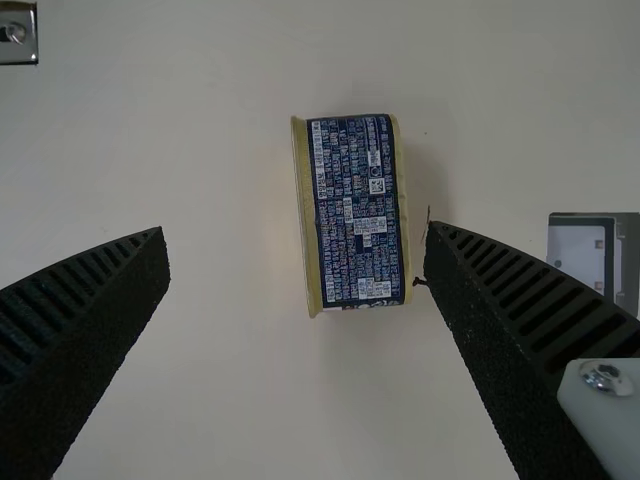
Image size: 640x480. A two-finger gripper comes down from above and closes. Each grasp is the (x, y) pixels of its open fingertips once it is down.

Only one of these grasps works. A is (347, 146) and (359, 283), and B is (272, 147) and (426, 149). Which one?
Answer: B

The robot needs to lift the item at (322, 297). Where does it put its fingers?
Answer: [[285, 221], [423, 209]]

